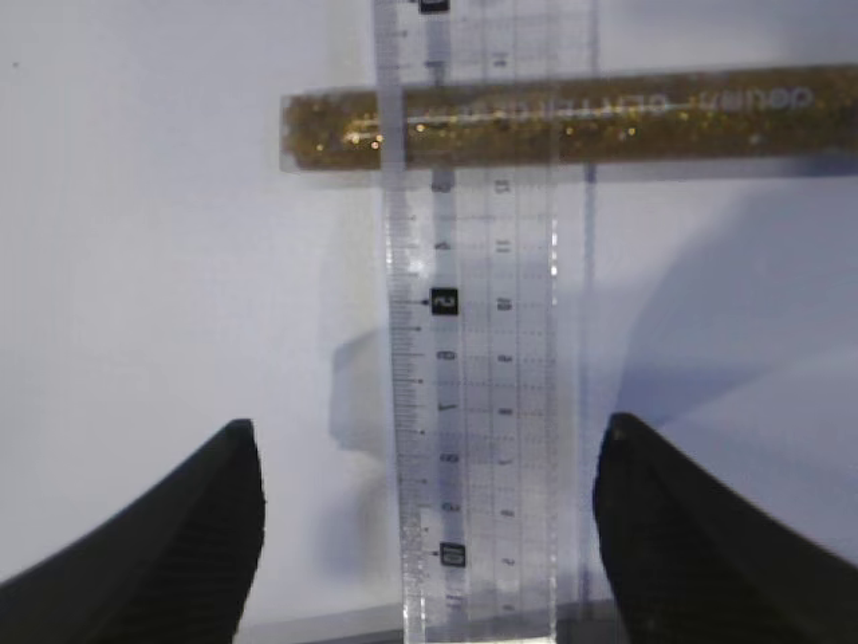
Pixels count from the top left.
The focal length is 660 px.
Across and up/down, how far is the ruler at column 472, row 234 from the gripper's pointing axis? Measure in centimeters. 0.9 cm to the right / 3.6 cm up
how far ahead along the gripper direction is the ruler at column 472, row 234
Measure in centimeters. 0.9 cm
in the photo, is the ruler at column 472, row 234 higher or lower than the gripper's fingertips higher
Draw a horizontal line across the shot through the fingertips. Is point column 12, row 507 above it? no
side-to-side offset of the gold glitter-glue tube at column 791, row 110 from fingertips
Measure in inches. 2.2 in to the right
